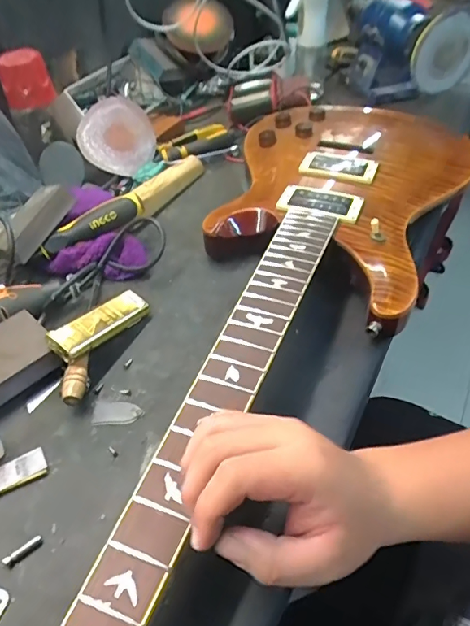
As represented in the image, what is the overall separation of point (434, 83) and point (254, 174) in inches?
15.06

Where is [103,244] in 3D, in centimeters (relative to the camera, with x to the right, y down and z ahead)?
(-15.4, -8.1, 55.0)

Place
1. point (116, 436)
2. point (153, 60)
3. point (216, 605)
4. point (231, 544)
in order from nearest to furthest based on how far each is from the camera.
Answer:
point (231, 544) < point (216, 605) < point (116, 436) < point (153, 60)

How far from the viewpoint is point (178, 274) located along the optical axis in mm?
561

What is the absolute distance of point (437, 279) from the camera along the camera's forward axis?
1.70 meters

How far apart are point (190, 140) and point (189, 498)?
643mm

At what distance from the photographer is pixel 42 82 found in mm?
649

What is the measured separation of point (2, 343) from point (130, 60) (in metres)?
0.60

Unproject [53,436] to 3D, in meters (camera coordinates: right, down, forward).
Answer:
(-0.164, 0.111, 0.423)

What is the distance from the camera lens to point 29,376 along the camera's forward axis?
43.6 cm

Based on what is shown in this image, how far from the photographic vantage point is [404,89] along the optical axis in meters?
0.88

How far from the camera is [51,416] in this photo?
437mm

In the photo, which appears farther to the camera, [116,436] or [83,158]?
[83,158]

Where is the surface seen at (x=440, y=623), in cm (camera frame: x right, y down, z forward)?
(15.4, 23.2, 35.1)

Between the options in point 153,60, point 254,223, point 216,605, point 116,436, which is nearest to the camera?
point 216,605

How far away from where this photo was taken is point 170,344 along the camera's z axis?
0.49 metres

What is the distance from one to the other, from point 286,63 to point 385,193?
0.48 meters

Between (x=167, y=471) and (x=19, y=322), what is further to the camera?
(x=19, y=322)

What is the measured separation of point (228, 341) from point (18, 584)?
23.6 centimetres

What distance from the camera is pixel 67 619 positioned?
0.26 metres

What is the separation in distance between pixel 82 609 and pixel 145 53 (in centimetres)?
79.0

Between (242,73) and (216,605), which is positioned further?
(242,73)

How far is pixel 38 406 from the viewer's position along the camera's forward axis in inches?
17.50
